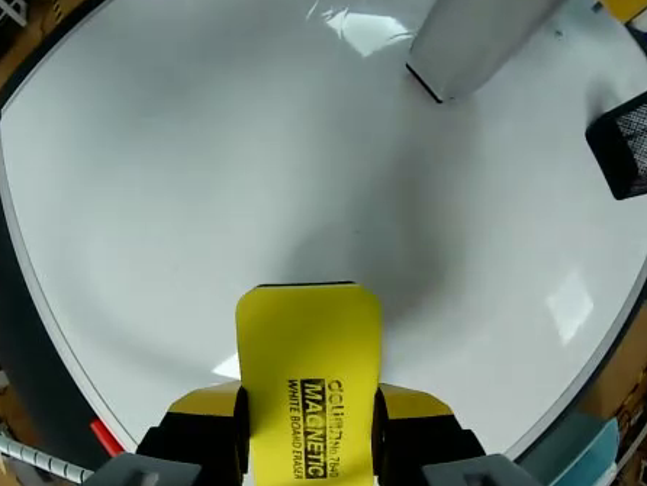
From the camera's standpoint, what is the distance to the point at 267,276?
0.564 feet

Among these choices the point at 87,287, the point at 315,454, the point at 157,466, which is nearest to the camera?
the point at 157,466

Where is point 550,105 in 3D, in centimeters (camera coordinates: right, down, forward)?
(19.5, -11.9, 18.8)

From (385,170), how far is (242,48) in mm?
136

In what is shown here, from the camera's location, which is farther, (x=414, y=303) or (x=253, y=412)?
(x=414, y=303)

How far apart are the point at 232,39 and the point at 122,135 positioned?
4.24 inches

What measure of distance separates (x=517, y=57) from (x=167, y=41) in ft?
0.967

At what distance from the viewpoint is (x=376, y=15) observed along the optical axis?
0.189 m

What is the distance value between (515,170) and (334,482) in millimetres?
213

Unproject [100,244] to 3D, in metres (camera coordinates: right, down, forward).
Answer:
(-0.153, -0.001, 0.170)

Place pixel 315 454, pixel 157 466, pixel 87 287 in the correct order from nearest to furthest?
1. pixel 157 466
2. pixel 315 454
3. pixel 87 287

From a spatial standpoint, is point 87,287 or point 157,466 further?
point 87,287

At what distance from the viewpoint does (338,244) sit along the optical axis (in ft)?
0.572

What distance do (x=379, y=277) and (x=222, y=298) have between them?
0.302ft

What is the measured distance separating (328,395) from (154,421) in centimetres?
15.8

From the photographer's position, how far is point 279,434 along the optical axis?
8.7 centimetres

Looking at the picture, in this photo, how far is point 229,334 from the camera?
0.552ft

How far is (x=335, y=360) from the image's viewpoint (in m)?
0.089

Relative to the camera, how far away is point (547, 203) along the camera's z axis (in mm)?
181

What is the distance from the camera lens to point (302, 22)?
0.615 feet

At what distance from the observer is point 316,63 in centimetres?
18.4

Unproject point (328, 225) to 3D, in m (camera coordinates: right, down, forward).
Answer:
(0.003, -0.010, 0.175)

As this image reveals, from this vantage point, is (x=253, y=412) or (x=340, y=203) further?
(x=340, y=203)
